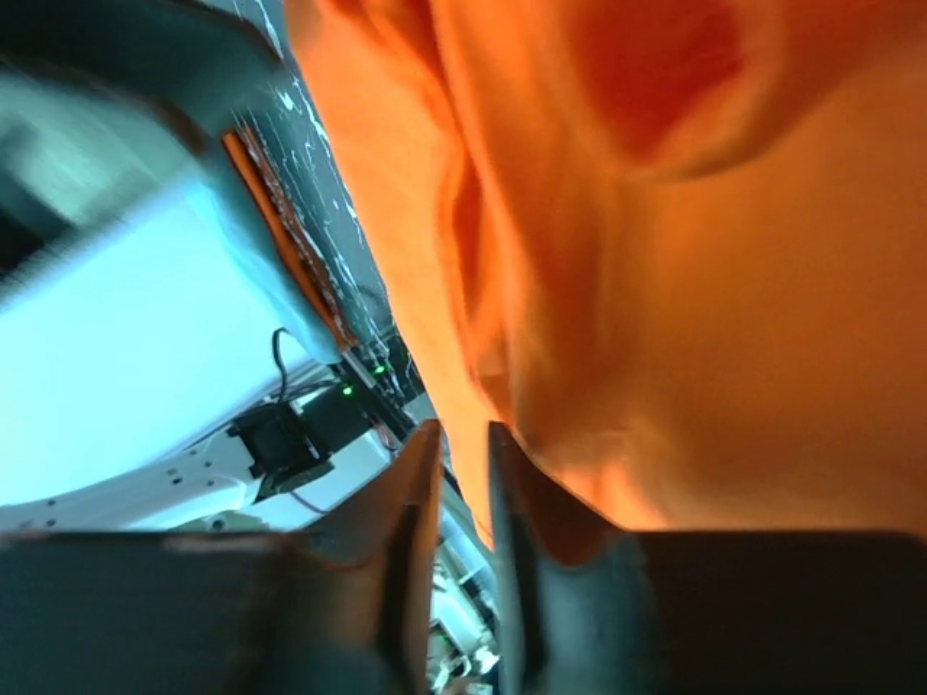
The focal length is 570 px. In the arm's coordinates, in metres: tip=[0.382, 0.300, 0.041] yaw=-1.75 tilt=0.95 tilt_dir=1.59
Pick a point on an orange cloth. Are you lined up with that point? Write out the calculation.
Orange cloth: at (642, 216)
Where the gripper would land if lowered straight down: (527, 383)
Error right in the picture ≈ 0.016 m
Error up in the picture ≈ 0.075 m
Picture right, in the arm's axes = (cos(yaw), sin(yaw)) = (cos(-1.75), sin(-1.75)) = (-0.178, -0.984)
Picture up, in the arm's axes = (-sin(yaw), cos(yaw)) = (0.984, -0.178)
Move = error right × picture right + error up × picture up = 0.016 × (-0.178, -0.984) + 0.075 × (0.984, -0.178) = (0.071, -0.029) m
Target = tip + move = (0.382, 0.300) + (0.071, -0.029) = (0.453, 0.271) m
Distance to move = √(0.071² + (-0.029)²) = 0.077 m
Lined up (within 0.02 m)? 0.077 ≥ 0.02, so no
